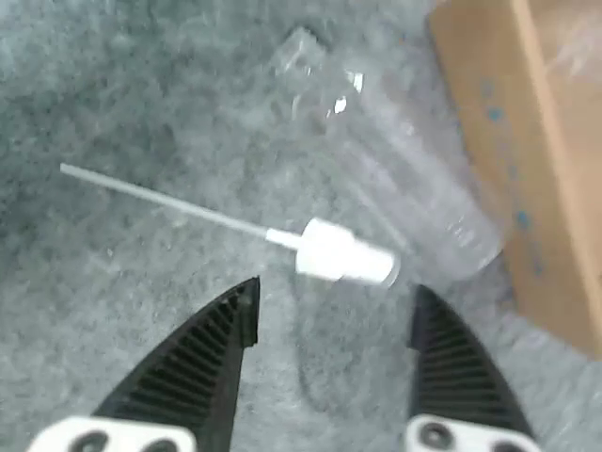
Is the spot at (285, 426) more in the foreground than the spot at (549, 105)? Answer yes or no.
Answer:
No
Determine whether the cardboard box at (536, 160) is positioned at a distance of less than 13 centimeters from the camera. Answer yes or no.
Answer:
No
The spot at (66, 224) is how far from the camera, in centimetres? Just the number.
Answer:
16.9
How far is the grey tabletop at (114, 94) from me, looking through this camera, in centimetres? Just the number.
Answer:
16.7
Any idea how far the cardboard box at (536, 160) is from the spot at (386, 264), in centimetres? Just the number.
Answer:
7.4
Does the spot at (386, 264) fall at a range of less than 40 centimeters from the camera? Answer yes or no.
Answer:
Yes
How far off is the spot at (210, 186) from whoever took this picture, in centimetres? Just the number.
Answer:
17.7
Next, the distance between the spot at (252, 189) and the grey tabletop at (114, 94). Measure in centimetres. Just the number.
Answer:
6.5
